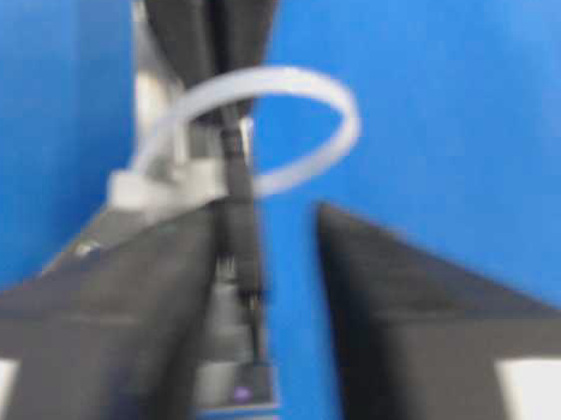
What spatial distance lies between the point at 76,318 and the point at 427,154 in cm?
16.2

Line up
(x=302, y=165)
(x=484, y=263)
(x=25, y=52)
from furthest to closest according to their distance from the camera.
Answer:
(x=25, y=52)
(x=484, y=263)
(x=302, y=165)

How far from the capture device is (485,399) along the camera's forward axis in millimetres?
65

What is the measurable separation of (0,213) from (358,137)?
10.4 centimetres

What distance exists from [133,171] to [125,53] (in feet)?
0.26

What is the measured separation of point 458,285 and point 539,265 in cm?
13.0

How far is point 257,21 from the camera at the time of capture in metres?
0.14

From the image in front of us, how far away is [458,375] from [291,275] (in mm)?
138

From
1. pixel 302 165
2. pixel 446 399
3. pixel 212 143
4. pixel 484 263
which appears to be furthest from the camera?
pixel 484 263

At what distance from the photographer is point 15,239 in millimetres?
207

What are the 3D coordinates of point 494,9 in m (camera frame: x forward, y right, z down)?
(0.244, 0.068, -0.064)

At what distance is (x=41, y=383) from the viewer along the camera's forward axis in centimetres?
6.6

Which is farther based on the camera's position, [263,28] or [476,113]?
[476,113]

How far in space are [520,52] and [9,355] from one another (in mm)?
205

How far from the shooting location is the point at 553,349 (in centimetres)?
7.0

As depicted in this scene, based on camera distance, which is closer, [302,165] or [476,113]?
[302,165]

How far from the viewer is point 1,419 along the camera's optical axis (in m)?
0.06

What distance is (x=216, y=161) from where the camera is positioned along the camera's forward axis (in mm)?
182

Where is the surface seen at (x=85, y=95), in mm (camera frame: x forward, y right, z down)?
(227, -58, -34)

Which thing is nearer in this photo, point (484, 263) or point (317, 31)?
point (484, 263)

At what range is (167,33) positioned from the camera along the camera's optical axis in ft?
0.46

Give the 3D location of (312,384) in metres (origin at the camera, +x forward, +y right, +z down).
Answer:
(0.193, 0.008, 0.044)

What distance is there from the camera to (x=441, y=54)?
236 millimetres
